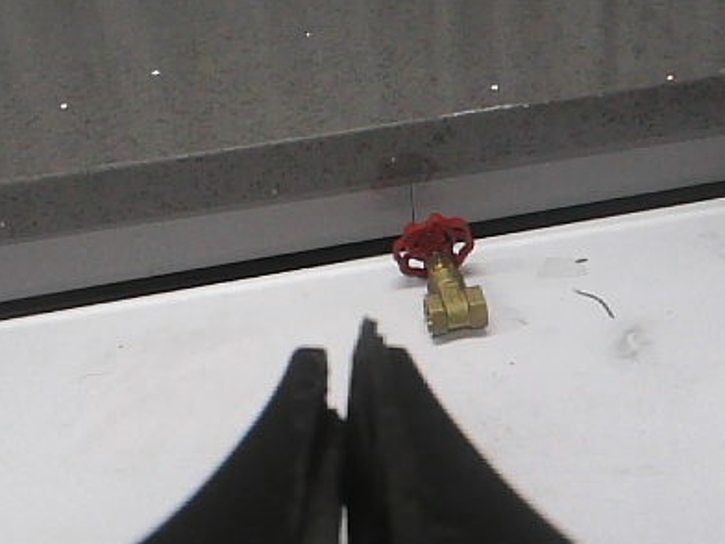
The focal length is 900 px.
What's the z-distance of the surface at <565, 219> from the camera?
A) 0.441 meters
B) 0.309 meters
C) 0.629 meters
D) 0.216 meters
C)

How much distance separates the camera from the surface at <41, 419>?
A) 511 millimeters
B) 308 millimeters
A)

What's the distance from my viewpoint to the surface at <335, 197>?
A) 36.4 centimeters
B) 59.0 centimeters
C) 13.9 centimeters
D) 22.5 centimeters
B)

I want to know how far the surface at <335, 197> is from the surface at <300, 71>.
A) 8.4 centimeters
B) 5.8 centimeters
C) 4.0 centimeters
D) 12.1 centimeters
D)

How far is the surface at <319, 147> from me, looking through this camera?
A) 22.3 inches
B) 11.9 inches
A)

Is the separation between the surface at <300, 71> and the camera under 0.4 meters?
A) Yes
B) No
B)

